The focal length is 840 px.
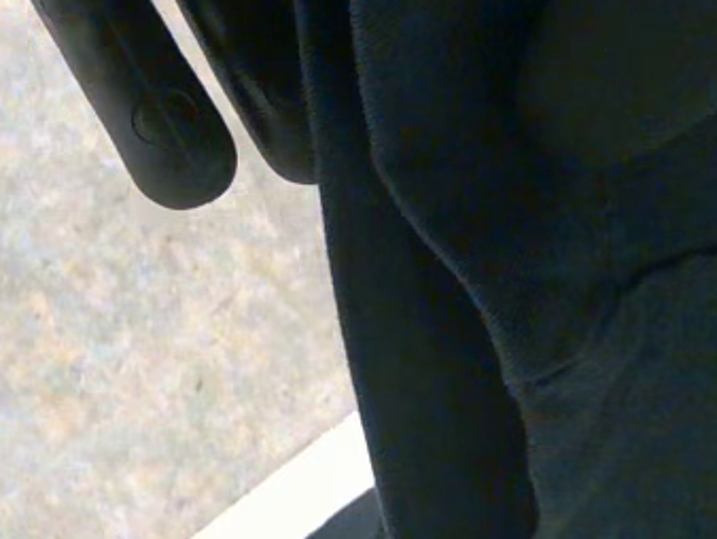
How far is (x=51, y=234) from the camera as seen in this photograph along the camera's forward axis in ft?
2.17

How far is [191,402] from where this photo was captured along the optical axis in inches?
27.70

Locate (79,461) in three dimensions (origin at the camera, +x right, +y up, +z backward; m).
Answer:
(-0.220, -0.150, -0.688)

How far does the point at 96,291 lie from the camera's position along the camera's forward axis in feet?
2.22

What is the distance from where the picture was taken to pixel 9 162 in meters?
0.65

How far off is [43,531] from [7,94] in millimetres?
343

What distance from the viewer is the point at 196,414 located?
27.79 inches

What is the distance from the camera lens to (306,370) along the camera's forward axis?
724 mm

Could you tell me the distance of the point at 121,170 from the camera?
2.199 feet

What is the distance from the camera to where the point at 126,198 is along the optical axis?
0.67m

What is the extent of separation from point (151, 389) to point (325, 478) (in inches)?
6.36

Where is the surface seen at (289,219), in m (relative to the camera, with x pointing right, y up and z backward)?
(-0.057, 0.043, -0.706)

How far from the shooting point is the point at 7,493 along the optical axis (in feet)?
2.22

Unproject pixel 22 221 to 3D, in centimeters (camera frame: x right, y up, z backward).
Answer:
(-26.0, 3.8, -65.7)
